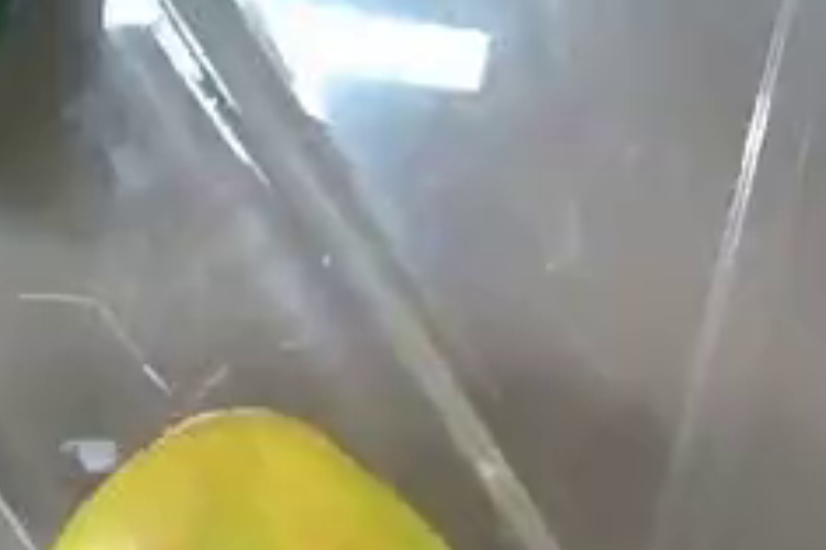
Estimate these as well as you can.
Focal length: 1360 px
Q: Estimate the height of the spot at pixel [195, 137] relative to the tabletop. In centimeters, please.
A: Its height is 0.0 cm.
